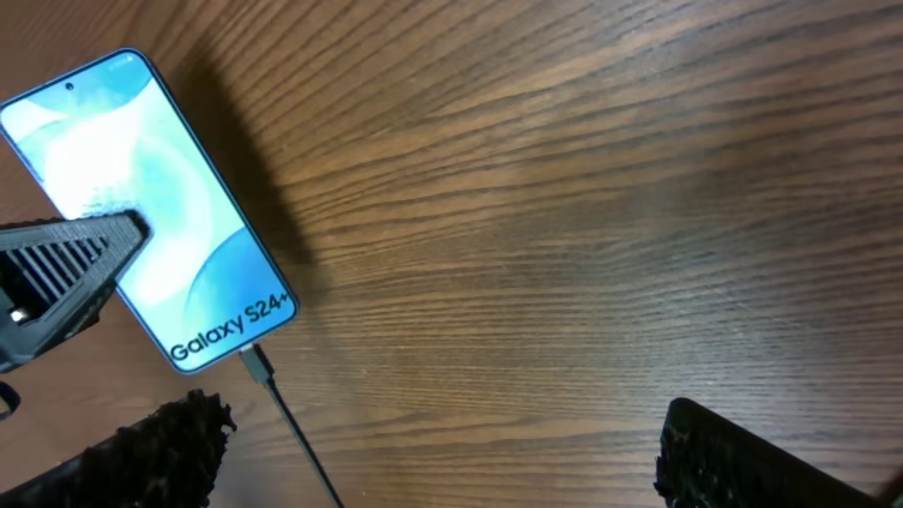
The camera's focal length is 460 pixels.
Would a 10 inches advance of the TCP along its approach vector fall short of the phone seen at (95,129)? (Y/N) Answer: N.
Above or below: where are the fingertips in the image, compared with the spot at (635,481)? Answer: The fingertips appear above the spot at (635,481) in the image.
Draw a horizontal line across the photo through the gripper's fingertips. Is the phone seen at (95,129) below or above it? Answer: The phone seen at (95,129) appears above the gripper's fingertips in the photo.
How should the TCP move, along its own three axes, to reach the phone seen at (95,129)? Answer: The gripper should go 17.6 centimeters left, 3.3 centimeters up and 15.8 centimeters forward.
